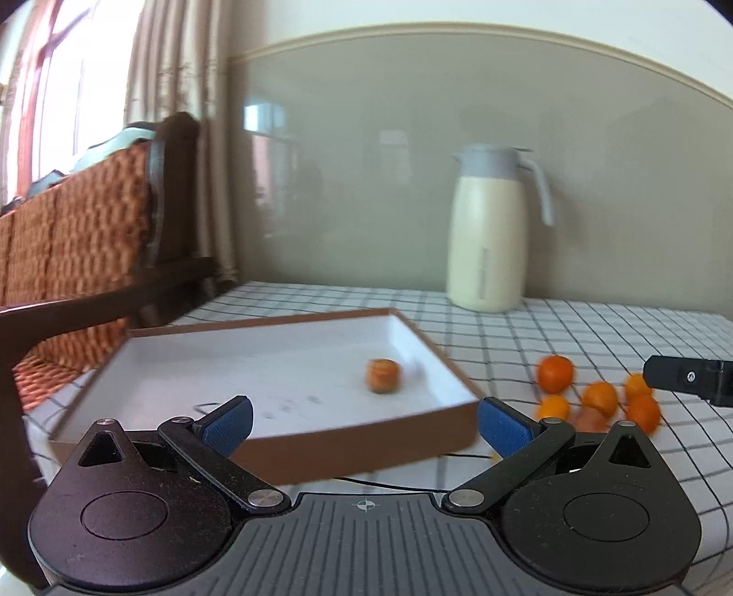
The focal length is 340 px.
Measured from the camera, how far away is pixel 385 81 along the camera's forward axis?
22.16 inches

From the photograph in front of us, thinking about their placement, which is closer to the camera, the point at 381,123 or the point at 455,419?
the point at 455,419

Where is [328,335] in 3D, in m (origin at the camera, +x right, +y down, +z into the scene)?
(-0.045, 0.021, 0.399)

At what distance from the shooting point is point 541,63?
472mm

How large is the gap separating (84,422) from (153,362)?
150mm

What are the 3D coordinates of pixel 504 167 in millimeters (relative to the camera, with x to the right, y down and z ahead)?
(209, -228, 457)

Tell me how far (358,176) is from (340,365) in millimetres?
429

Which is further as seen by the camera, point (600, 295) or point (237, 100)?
point (237, 100)

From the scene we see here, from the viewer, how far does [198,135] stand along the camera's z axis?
615mm

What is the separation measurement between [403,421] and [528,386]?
0.179 meters

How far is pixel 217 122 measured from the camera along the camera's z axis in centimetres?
61.5

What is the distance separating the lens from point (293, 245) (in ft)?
2.342

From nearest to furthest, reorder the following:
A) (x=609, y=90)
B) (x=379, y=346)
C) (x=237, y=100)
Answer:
(x=379, y=346) < (x=609, y=90) < (x=237, y=100)

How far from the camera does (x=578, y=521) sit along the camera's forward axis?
0.047m

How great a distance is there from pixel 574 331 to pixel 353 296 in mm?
379

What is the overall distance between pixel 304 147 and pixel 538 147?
0.467 m

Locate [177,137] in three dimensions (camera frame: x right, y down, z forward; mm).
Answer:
(-393, -373, 561)

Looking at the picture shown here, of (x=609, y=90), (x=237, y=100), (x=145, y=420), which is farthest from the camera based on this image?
(x=237, y=100)

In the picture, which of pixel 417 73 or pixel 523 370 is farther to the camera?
pixel 417 73

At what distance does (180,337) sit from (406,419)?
0.281 m

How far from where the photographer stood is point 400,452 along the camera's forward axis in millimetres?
221

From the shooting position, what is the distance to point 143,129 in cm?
58.5

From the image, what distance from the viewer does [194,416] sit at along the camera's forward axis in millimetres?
270
